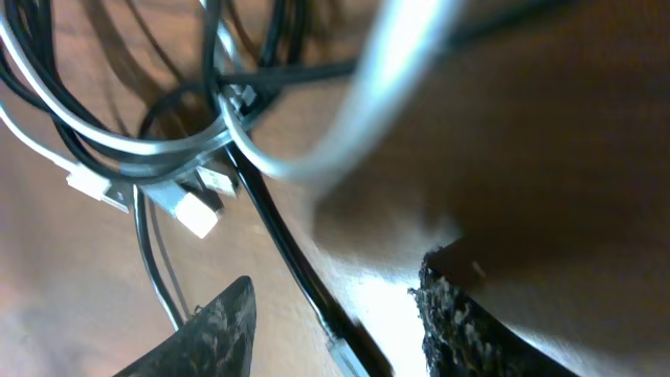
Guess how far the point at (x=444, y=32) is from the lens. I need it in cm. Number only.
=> 7.4
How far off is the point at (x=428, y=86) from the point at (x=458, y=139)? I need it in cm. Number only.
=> 1.4
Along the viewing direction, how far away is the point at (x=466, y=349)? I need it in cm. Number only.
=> 6.2
